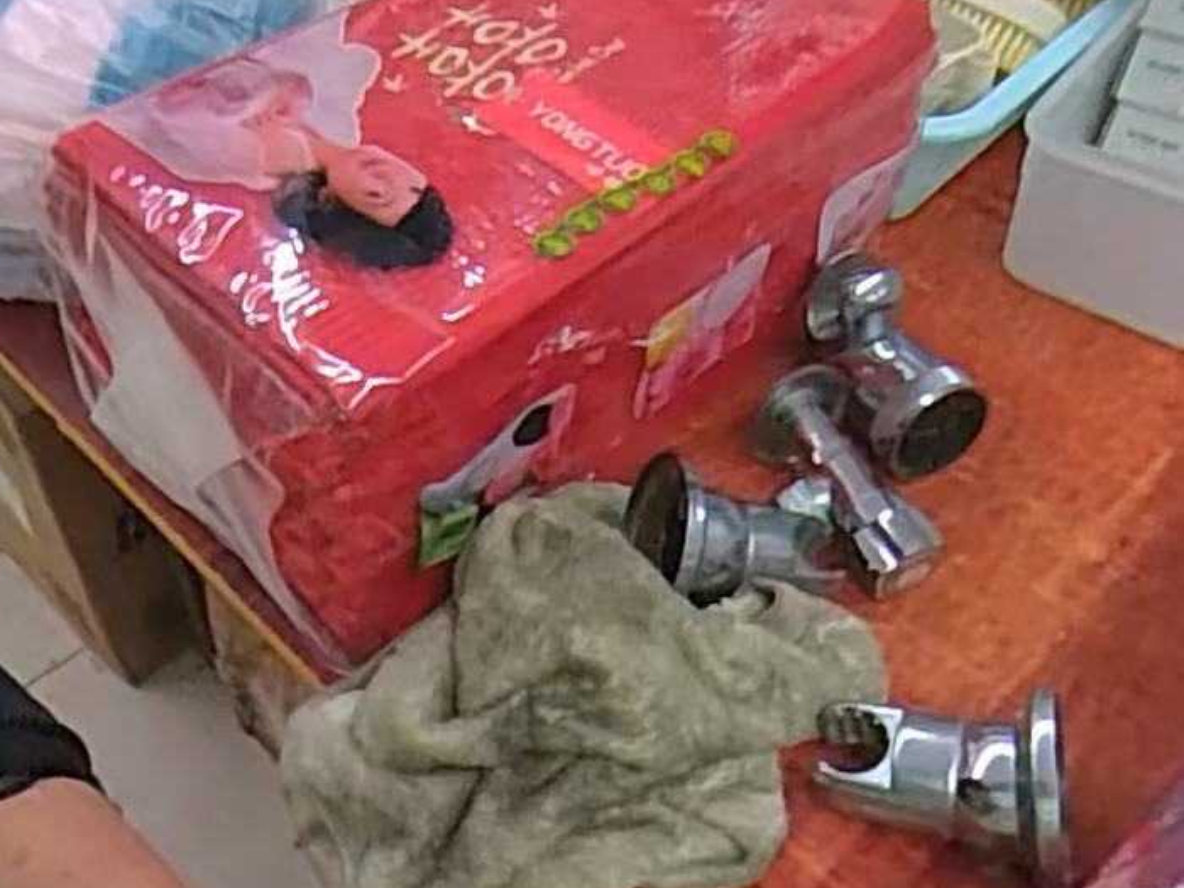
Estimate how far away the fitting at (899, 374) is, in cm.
50.9
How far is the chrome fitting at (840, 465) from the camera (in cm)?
48.5
